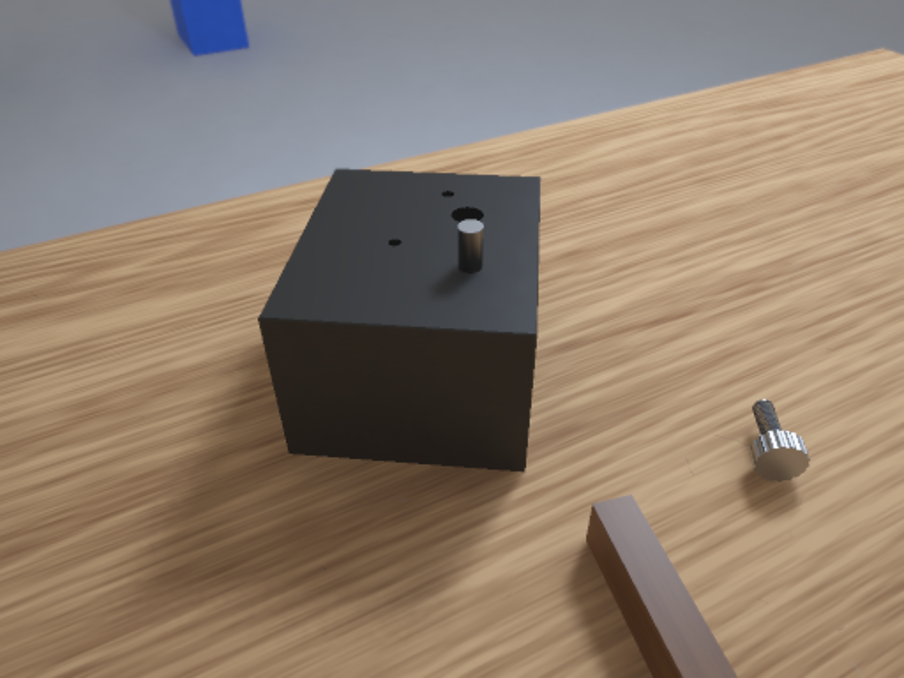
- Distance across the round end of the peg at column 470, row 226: 0.9 cm
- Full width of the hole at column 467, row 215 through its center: 1.3 cm
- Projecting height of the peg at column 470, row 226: 1.7 cm
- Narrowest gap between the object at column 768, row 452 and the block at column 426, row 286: 8.2 cm
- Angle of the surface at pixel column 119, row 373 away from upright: 90 deg
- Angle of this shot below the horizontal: 40 deg
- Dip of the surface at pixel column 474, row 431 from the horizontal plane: 90 deg
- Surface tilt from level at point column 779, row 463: 90 deg
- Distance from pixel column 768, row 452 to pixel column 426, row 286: 13.6 cm
